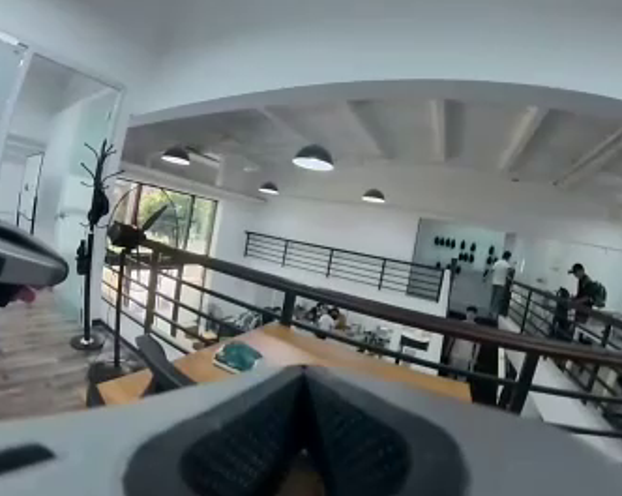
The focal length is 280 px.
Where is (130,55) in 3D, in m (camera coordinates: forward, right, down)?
(2.149, -1.802, -1.877)

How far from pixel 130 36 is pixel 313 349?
3.204 metres

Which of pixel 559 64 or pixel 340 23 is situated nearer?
pixel 559 64

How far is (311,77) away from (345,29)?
404 millimetres

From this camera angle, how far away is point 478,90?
1204 mm

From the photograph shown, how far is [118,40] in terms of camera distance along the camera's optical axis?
199.5 centimetres

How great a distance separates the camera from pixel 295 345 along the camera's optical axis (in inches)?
50.90

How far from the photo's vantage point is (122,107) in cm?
228.5

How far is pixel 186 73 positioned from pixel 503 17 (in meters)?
2.410

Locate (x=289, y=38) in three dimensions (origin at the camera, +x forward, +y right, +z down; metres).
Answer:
(1.655, -0.154, -1.446)

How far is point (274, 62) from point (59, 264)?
75.88 inches

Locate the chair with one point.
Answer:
[158,362]

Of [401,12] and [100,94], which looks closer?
[401,12]

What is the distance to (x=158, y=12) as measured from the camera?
218.1 centimetres

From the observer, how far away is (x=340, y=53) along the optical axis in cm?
148.7

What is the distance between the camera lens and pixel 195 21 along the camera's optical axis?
2.138 m

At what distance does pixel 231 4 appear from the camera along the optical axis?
1.935m

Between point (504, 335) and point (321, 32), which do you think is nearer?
point (504, 335)
